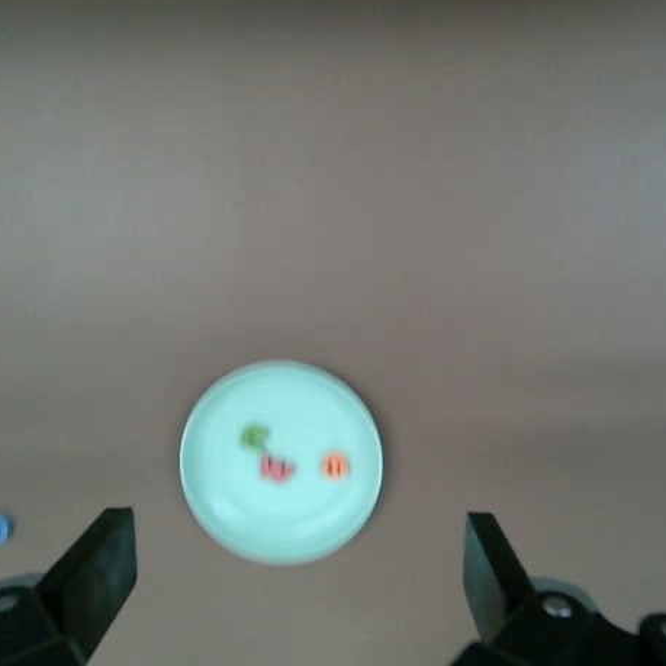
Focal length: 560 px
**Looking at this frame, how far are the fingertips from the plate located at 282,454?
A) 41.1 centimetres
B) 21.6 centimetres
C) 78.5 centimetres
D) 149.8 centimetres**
A

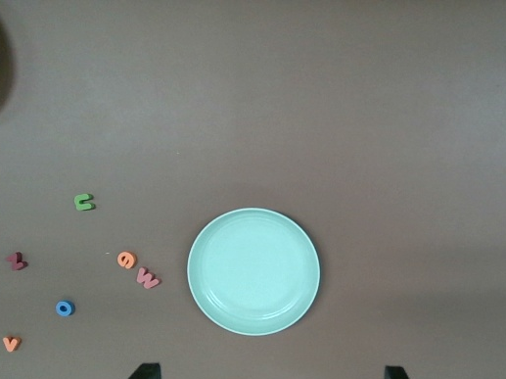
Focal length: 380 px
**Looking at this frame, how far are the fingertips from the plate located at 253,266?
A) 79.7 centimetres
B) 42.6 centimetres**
B

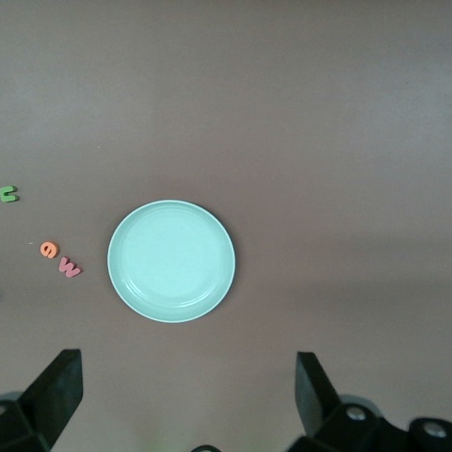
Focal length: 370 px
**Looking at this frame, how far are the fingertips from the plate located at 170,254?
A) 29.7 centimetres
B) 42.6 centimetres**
B

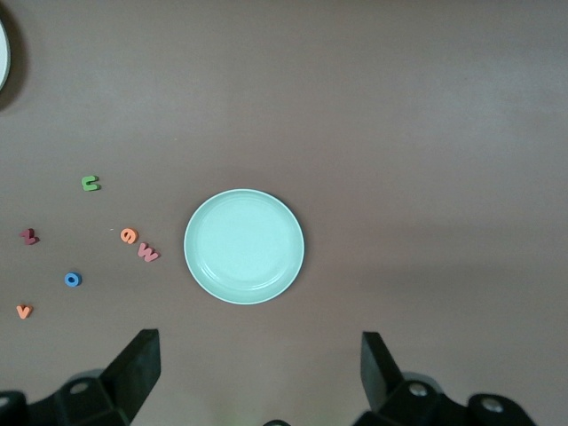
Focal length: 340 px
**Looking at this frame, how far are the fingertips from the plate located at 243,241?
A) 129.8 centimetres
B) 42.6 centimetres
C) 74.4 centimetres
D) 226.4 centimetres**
B

